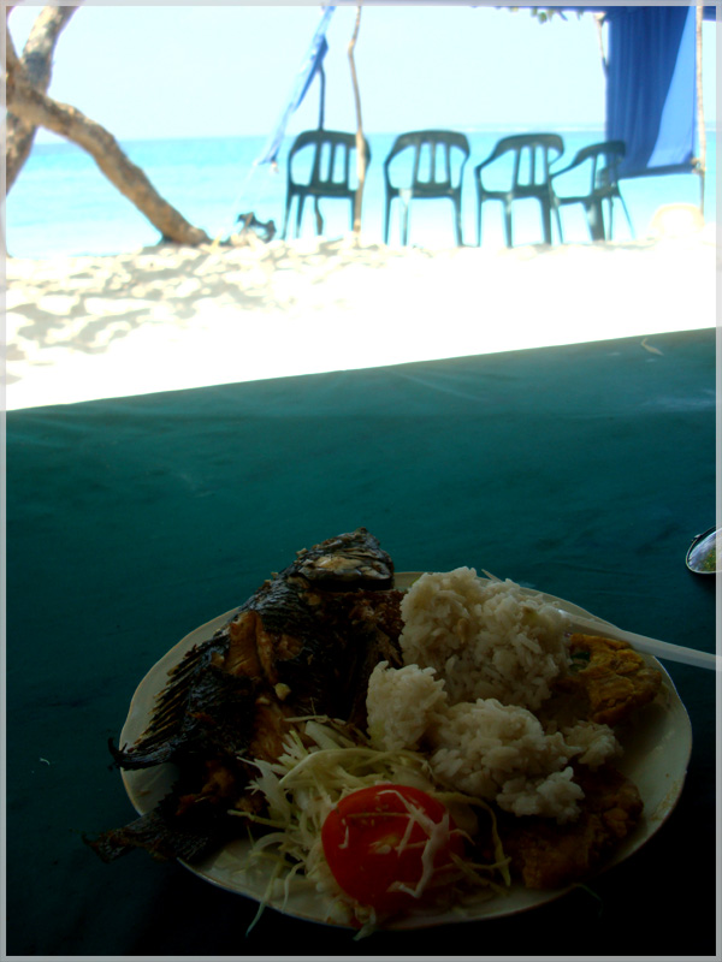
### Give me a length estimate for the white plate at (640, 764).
Approximately 24.8 cm.

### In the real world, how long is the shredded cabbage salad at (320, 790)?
About 11.6 cm.

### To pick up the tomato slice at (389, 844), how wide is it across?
Somewhere near 5.4 cm.

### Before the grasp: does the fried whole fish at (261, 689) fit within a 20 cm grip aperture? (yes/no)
yes

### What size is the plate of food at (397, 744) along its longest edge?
About 26.1 cm, I think.

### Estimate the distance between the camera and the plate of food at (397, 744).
The plate of food at (397, 744) sits about 43.9 cm away.

